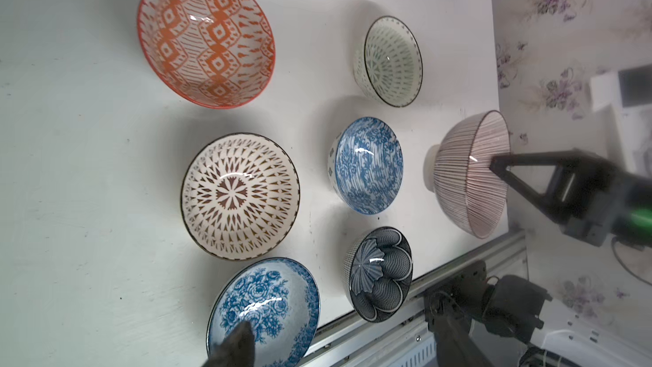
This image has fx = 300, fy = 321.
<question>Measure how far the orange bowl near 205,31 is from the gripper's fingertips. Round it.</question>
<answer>around 31 cm</answer>
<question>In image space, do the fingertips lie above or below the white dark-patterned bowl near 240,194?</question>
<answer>below</answer>
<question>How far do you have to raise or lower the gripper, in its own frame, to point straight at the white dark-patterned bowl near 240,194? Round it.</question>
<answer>down 9 cm</answer>
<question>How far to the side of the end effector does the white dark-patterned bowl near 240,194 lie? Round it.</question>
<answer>left 12 cm</answer>
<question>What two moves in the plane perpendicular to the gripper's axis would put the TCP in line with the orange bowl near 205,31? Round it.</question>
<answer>left 15 cm, up 6 cm</answer>
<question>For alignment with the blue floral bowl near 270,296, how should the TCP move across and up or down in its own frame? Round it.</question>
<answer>left 9 cm, down 20 cm</answer>
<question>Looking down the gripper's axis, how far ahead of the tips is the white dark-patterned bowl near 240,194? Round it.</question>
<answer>around 21 cm</answer>
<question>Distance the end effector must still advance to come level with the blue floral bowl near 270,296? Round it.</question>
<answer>around 18 cm</answer>
